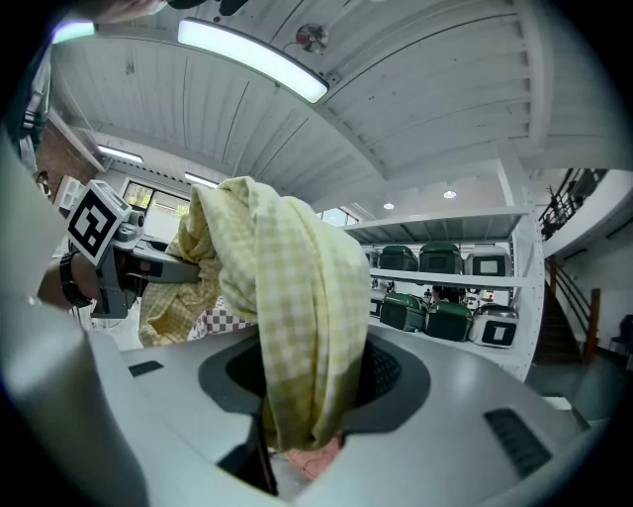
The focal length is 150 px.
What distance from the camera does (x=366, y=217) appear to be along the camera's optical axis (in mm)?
7323

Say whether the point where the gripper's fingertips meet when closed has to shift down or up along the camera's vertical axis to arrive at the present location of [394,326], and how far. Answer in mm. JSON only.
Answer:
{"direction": "down", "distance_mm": 499}

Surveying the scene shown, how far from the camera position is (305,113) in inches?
42.33

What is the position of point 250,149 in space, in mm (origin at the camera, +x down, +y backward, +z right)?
(-1503, -1847, -977)

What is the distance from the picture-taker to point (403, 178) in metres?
1.615

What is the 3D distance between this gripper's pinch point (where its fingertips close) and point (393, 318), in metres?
1.146

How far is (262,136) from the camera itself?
159.9cm

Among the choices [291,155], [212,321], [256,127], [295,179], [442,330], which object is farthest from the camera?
[295,179]

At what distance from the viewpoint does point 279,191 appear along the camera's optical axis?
9.581 feet

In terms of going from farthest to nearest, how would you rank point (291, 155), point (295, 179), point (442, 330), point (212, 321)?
point (295, 179) → point (291, 155) → point (212, 321) → point (442, 330)

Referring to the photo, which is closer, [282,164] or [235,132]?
[235,132]

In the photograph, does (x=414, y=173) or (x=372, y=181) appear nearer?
(x=414, y=173)

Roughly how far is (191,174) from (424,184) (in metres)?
3.639

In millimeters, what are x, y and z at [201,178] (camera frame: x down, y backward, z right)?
(-1336, -2193, -2137)

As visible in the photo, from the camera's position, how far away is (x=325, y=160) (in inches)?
76.16

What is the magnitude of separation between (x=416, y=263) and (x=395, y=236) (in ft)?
1.306

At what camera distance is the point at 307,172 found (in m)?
2.275

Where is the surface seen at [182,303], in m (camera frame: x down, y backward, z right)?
(0.071, -0.155, -0.181)

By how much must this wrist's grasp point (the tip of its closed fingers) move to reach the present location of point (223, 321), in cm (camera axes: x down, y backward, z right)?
(65.0, -116.7, -93.5)

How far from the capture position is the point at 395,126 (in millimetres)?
1144

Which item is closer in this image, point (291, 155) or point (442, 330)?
point (442, 330)

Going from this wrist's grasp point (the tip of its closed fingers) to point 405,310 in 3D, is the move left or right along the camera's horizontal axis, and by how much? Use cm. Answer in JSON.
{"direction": "right", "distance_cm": 62.3}

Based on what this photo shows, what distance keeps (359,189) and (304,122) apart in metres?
1.249

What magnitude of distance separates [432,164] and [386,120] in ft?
2.460

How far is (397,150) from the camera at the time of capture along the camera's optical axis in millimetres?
1425

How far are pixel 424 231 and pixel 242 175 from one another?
9.556 ft

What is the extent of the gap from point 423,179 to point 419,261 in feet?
3.720
